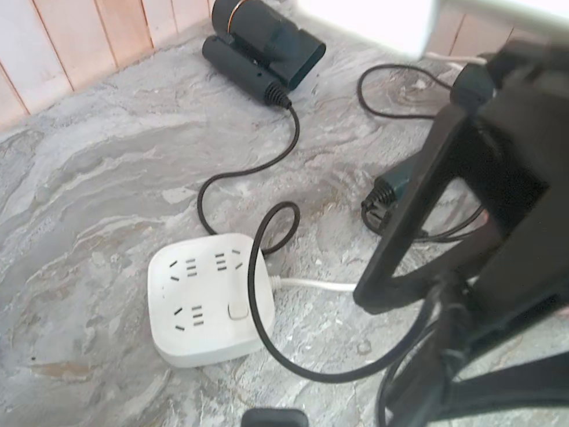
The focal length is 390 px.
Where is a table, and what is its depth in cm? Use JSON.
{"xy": [6, 220], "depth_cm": 37.3}
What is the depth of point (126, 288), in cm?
34.0
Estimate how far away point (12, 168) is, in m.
0.409
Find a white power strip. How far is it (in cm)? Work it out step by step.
Position in the image: (194, 329)
Edge pixels: (197, 237), (208, 365)
Size in the image = sqrt((208 - 197)^2 + (365 - 237)^2) = 128 px
Physical size: about 9.9 cm
Depth = focal length * physical size / size in the image = 390 * 9.9 / 128 = 30.2 cm
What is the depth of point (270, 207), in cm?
39.4
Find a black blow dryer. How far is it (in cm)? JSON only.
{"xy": [265, 41], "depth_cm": 47.5}
